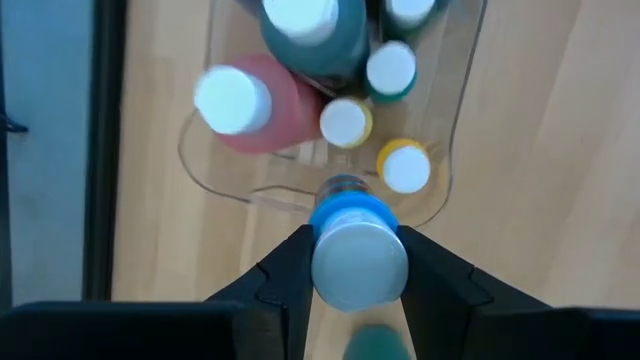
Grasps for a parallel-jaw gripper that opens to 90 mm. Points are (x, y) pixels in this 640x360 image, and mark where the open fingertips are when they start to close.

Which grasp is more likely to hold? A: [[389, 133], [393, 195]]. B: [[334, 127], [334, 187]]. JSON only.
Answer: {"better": "A", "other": "misses"}

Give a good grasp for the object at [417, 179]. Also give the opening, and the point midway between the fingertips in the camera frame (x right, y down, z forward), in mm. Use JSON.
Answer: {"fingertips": [[370, 183], [434, 142]], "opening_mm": 50, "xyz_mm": [53, -13, 218]}

